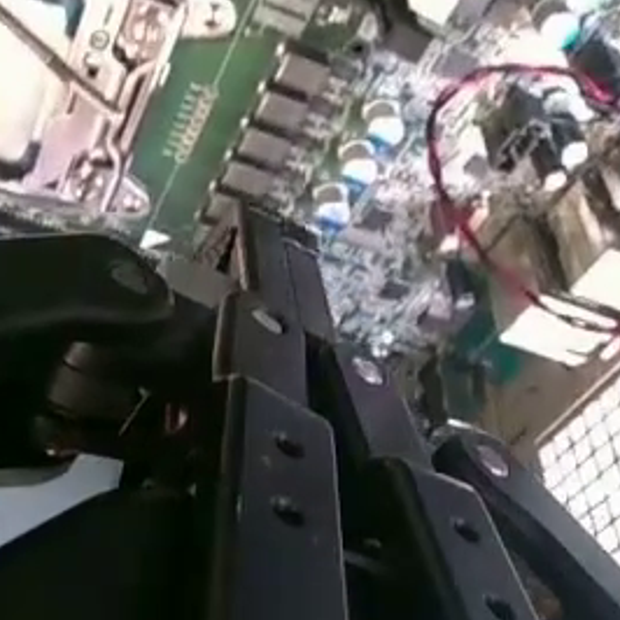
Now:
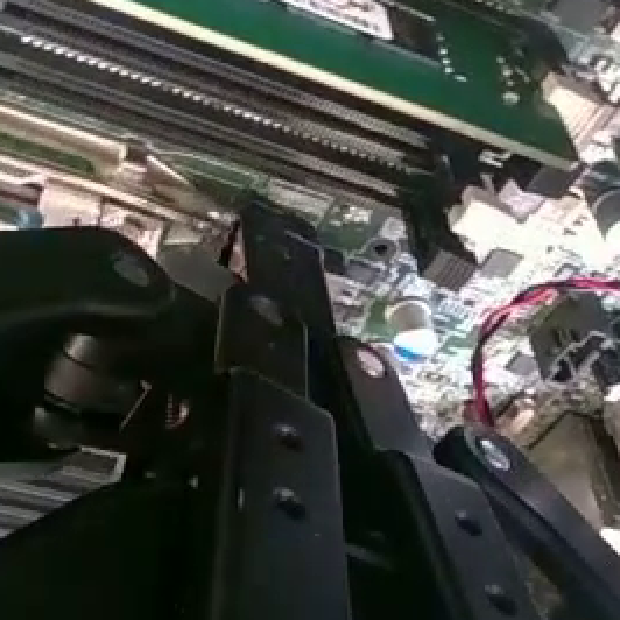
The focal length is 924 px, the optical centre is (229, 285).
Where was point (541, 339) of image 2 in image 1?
[493, 136]
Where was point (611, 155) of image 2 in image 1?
out of view
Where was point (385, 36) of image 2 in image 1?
out of view
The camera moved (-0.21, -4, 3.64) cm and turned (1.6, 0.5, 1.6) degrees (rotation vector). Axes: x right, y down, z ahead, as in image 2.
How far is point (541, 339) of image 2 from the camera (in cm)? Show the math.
Match in image 1: (493, 136)
Lens distortion: small
With the camera's turn undone = (493, 136) rotated by (-1.6, -0.5, -1.6) degrees = (479, 156)
Shift in y = 156 − 339 = -183 px
Pixels from centre = 156 − 285 = -129 px
Depth = (focal length × move down − pixels from centre × move ahead) ÷ shift = (924 × (-4) − (-129) × 3.64) ÷ (-183) = (-3696 − (-469.56)) ÷ (-183) = -3226.44 ÷ (-183) = 17.6 cm
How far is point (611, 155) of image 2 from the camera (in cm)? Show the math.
Match in image 1: out of view, so can't triangulate
Estimated depth ≈ 14.9 cm
